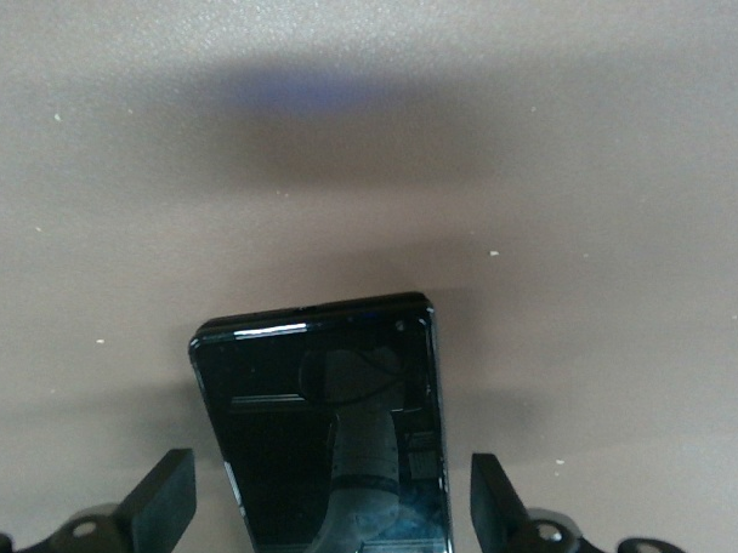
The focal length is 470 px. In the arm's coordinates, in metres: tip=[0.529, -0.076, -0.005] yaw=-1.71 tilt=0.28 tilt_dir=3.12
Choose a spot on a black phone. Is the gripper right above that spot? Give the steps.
Black phone: at (329, 426)
Where the gripper would land: (337, 463)
Error right in the image ≈ -0.001 m
Error up in the image ≈ 0.025 m
Image right, in the arm's axes = (cos(yaw), sin(yaw)) = (cos(-1.71), sin(-1.71)) = (-0.139, -0.990)
Image up, in the arm's axes = (-sin(yaw), cos(yaw)) = (0.990, -0.139)
Move = error right × image right + error up × image up = -0.001 × (-0.139, -0.990) + 0.025 × (0.990, -0.139) = (0.025, -0.002) m
Target = tip + move = (0.529, -0.076) + (0.025, -0.002) = (0.554, -0.078) m
Length of the move = √(0.025² + (-0.002)²) = 0.025 m
Lined up (within 0.02 m)? 0.025 ≥ 0.02, so no
